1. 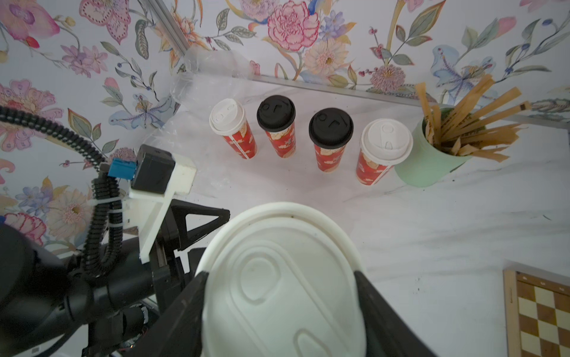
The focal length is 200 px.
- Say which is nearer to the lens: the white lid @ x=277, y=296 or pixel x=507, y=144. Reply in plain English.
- Closer: the white lid @ x=277, y=296
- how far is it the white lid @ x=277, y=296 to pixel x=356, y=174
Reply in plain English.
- I get 18.6 in.
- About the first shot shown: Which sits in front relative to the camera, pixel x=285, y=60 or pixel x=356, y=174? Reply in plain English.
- Looks like pixel x=356, y=174.
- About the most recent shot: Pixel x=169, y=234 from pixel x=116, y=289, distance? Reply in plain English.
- They're about 2.2 in apart.
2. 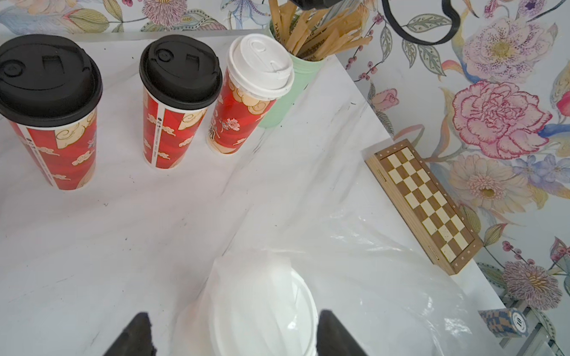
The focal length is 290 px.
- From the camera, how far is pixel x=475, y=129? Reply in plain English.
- About 26.0 in from the camera.
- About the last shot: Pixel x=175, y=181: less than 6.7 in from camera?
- No
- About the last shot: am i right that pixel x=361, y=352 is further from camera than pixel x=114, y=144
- No
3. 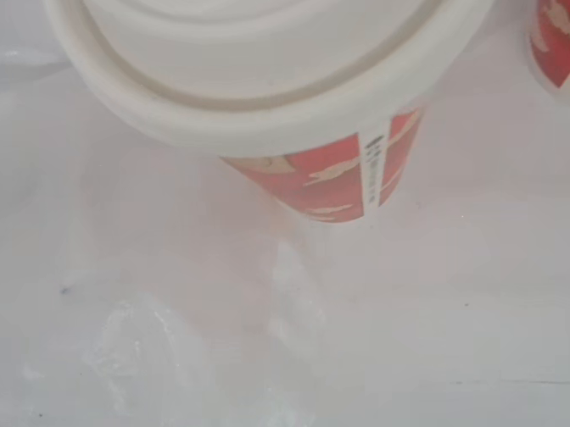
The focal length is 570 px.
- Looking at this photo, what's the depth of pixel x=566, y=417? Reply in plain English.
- Its depth is about 9.0 in.
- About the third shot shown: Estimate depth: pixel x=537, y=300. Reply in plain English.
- I'd estimate 9.3 in.
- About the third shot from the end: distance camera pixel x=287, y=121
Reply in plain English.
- Estimated at 17.1 in.
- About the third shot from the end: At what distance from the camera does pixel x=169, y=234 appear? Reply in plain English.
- Close to 8.1 in.
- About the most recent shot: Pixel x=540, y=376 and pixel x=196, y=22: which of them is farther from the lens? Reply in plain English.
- Pixel x=540, y=376 is the more distant one.
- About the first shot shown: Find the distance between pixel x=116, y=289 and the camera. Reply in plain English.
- I'd say 6.7 in.
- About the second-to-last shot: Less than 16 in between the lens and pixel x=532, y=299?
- No
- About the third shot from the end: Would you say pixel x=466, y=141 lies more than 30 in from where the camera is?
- No
